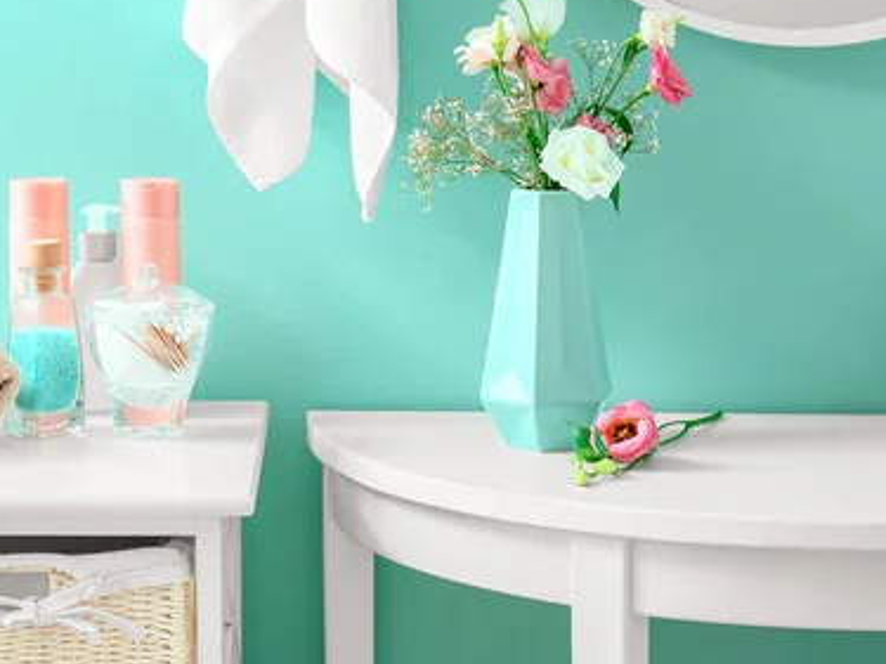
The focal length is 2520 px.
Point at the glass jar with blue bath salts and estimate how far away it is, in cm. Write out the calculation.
Location: (46, 348)
Edge pixels: (43, 239), (48, 435)
Apparent size = √((48 - 43)² + (435 - 239)²) = 196 px
Physical size ≈ 15.6 cm
Distance from the camera = focal length × physical size / apparent size = 2520 × 15.6 / 196 = 200.6 cm
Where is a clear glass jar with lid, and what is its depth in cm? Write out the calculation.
Location: (150, 350)
Edge pixels: (150, 265), (150, 435)
Apparent size = 435 - 265 = 170 px
Physical size ≈ 13.4 cm
Distance from the camera = focal length × physical size / apparent size = 2520 × 13.4 / 170 = 198.6 cm
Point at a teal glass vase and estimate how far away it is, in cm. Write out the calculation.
Location: (544, 327)
Edge pixels: (542, 450), (544, 192)
Apparent size = √((544 - 542)² + (450 - 192)²) = 258 px
Physical size ≈ 20.0 cm
Distance from the camera = focal length × physical size / apparent size = 2520 × 20.0 / 258 = 195.3 cm
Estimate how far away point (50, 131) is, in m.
2.177
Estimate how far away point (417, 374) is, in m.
2.182
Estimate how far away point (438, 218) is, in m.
2.171
